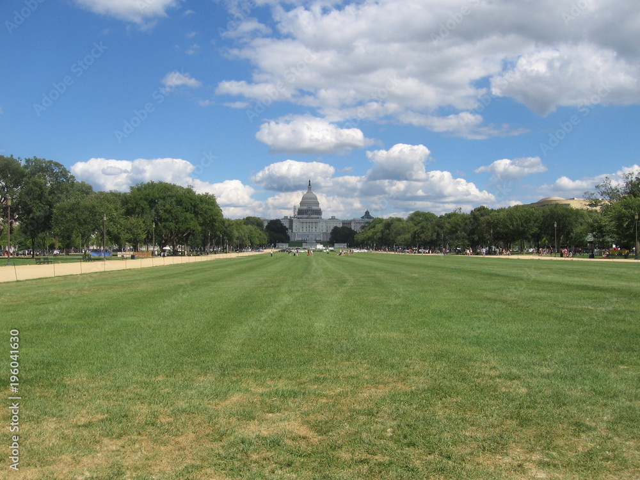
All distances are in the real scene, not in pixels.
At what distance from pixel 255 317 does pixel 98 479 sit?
9.96 meters

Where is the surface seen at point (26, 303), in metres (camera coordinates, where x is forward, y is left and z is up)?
(18.88, 11.01, -2.39)

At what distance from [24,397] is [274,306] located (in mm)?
10531

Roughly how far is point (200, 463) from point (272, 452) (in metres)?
0.77

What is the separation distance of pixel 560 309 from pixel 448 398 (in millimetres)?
9985

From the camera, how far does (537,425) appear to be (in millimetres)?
6051

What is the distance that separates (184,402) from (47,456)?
76.5 inches

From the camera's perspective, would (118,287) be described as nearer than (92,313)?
No

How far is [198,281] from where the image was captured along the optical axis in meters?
29.7

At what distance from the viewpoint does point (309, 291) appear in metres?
23.2

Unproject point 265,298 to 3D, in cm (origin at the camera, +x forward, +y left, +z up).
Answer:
(2014, 216, -234)

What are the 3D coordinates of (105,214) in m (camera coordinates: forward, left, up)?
(72.75, 31.05, 3.75)

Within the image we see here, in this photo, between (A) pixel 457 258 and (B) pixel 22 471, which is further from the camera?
(A) pixel 457 258

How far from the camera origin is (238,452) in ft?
18.1

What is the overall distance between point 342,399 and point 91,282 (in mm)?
26451

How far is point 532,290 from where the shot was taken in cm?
2152

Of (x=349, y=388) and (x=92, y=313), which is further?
(x=92, y=313)

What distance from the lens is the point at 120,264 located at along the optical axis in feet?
204

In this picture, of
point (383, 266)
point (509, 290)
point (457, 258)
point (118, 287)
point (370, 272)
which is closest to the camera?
point (509, 290)

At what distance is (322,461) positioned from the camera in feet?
17.3

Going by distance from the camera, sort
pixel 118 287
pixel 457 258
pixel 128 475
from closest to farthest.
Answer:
pixel 128 475
pixel 118 287
pixel 457 258

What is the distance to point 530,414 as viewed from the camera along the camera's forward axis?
6406 millimetres

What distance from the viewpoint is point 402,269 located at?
1601 inches
